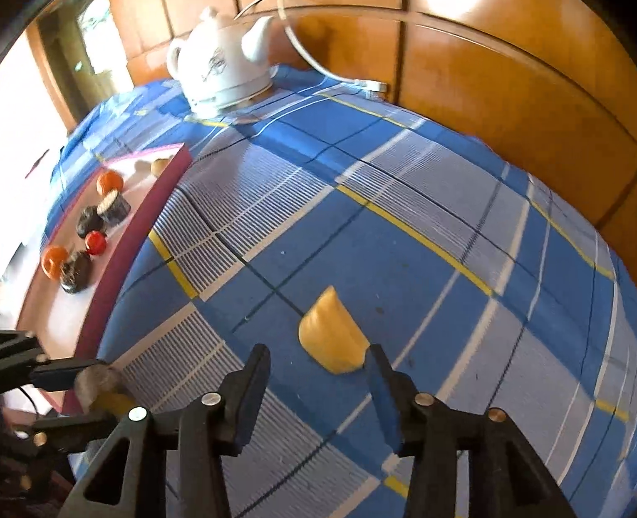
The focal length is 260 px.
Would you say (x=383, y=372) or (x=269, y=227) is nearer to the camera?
(x=383, y=372)

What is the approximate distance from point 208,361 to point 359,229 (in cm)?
15.2

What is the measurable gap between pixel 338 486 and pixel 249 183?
0.856ft

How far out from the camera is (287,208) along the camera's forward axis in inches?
8.70

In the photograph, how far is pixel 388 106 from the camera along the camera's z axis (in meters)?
0.329

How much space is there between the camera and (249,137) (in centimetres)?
28.1

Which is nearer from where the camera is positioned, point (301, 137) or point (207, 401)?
point (207, 401)

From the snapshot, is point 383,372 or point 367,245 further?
point 367,245

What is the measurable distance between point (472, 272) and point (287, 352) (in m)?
0.155

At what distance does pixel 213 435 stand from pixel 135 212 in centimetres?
21.1

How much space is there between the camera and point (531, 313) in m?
0.157

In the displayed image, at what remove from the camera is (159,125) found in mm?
363

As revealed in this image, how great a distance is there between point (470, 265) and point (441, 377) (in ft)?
0.313

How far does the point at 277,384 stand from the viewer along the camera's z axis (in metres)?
0.144

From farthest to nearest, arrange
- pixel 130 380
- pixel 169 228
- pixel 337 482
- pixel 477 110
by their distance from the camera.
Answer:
pixel 477 110 → pixel 169 228 → pixel 130 380 → pixel 337 482

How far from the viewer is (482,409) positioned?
4.93 inches

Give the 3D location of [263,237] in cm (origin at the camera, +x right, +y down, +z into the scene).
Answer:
(-4.4, -1.8, 20.6)

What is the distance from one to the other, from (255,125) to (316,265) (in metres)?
0.225

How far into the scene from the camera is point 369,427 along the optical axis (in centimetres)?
12.8

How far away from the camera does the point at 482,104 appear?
0.255m

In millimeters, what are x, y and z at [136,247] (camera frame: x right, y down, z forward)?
(-166, -14, 192)

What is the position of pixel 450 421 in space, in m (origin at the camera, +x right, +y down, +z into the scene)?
(0.041, 0.048, 0.058)

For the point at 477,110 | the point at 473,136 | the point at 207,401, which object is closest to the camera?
the point at 207,401
